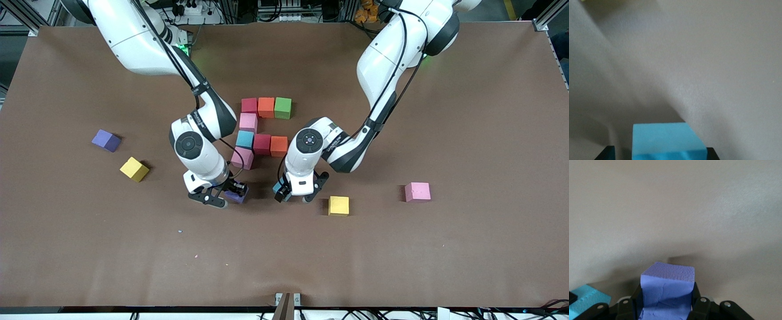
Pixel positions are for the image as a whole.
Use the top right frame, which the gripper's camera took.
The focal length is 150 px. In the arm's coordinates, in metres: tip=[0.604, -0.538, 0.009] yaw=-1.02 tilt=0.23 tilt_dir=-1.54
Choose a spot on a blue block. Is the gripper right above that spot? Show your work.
Blue block: pixel (667, 158)
Where the gripper would land: (660, 155)
Gap right in the image ≈ 0.000 m
Gap up in the image ≈ 0.023 m
Image right, in the arm's axes = (cos(yaw), sin(yaw)) = (cos(-1.02), sin(-1.02)) = (0.523, -0.852)
Image up, in the arm's axes = (-sin(yaw), cos(yaw)) = (0.852, 0.523)
Move = gap right × image right + gap up × image up = 0.000 × (0.523, -0.852) + 0.023 × (0.852, 0.523) = (0.020, 0.012) m
New position = tip + move = (0.604, -0.538) + (0.020, 0.012) = (0.624, -0.526) m
Length of the move = √(0.020² + 0.012²) = 0.023 m
Lined up (within 0.02 m)? 0.023 ≥ 0.02, so no
